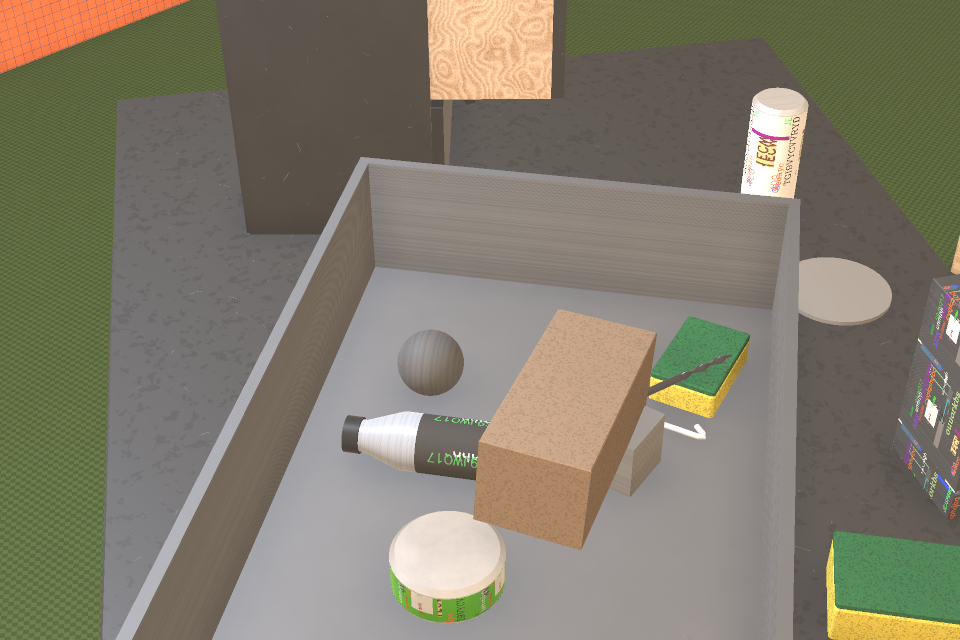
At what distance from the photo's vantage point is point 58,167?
3236 mm

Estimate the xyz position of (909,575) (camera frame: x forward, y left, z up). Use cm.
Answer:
(96.0, -30.3, -18.0)

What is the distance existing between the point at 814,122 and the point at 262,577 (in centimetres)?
86.6

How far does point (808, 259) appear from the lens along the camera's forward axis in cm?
132.6

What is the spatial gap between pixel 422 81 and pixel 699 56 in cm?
53.1

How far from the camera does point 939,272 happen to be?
1314 millimetres

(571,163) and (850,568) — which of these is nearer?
(850,568)

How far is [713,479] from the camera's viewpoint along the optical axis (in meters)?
1.089

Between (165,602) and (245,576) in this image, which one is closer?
(165,602)

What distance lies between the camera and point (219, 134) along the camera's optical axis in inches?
60.38

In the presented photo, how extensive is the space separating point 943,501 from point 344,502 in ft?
1.530

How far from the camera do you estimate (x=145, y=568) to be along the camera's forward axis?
1.023 meters

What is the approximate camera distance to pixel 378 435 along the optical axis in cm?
107.8

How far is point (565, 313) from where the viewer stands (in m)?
1.067

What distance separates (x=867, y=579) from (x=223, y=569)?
0.456 metres

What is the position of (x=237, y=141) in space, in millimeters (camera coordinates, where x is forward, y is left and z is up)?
(1312, 234, 172)

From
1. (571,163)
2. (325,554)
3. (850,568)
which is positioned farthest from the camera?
(571,163)
